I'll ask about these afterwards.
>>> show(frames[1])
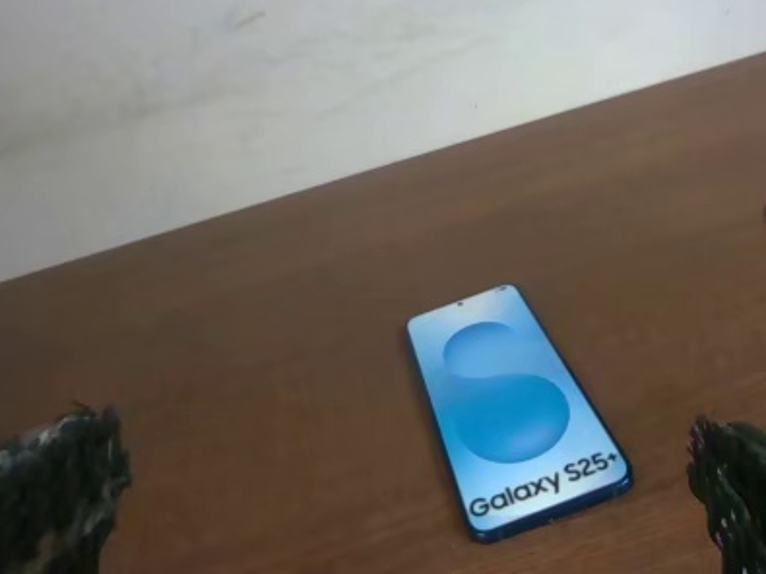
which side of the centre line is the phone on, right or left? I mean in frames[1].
Right.
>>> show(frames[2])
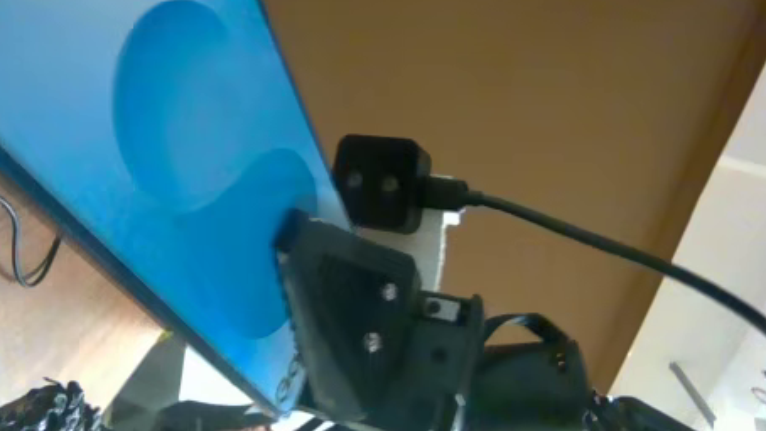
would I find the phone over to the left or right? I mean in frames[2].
Left.
